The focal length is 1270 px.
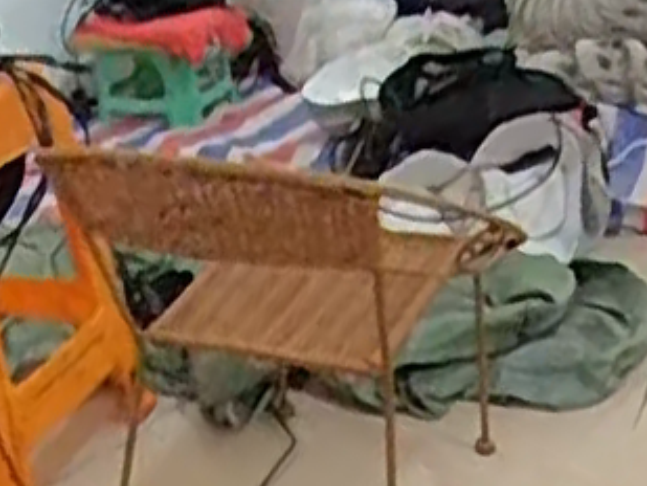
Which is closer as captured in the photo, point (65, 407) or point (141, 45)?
point (65, 407)

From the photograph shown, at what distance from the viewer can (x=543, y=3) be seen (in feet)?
7.82

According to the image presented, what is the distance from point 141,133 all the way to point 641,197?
986 millimetres

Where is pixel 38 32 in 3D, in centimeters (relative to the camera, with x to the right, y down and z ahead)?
(-59.8, -44.3, 269.6)

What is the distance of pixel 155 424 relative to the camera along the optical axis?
163.9 centimetres

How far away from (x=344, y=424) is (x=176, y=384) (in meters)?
0.29

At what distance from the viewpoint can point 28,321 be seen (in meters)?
1.70

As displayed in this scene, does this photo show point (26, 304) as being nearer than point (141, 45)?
Yes

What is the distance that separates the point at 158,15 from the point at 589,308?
1.17 metres

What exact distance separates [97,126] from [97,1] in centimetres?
25.2

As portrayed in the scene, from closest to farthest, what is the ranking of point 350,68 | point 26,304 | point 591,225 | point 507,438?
point 507,438, point 26,304, point 591,225, point 350,68

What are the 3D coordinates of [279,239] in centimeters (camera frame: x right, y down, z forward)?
(-3.6, -0.3, 105.8)

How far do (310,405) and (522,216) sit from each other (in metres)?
0.47

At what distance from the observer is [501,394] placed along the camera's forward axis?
1.59 meters

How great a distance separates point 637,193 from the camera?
211.2cm

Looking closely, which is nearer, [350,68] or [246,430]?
[246,430]

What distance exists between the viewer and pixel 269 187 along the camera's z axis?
100.2cm

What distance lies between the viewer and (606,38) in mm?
2327

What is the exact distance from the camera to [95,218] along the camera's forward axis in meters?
1.11

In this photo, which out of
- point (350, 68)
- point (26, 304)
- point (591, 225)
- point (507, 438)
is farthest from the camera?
point (350, 68)

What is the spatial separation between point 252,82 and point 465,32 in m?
0.53

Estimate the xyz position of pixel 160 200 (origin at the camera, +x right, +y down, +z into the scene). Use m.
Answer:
(-0.133, -0.035, 1.041)

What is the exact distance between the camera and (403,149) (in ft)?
6.73
